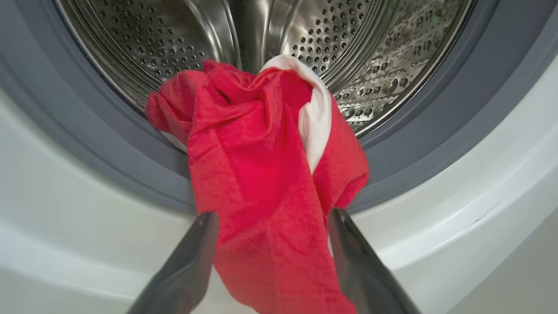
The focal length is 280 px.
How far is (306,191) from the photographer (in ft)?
0.48

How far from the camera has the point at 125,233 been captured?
17.1 cm

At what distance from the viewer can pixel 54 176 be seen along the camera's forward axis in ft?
0.45

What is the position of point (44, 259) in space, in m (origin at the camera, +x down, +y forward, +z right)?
(0.059, 0.156, -0.135)

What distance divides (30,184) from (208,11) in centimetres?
36.0

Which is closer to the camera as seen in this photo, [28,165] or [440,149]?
[28,165]

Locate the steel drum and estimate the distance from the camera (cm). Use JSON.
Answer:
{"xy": [173, 24], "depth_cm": 41.9}

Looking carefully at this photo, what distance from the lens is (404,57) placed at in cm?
42.0

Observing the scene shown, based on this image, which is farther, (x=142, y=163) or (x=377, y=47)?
(x=377, y=47)

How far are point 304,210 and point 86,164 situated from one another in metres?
0.11

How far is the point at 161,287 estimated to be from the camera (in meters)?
0.07

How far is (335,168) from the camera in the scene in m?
0.17

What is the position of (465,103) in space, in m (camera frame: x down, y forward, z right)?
(-0.039, 0.206, 0.137)

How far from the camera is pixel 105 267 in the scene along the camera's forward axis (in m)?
0.18

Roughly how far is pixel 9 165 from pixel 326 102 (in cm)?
16.7

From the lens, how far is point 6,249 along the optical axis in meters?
0.14

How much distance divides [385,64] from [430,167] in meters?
0.29

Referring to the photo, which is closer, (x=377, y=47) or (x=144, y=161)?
(x=144, y=161)
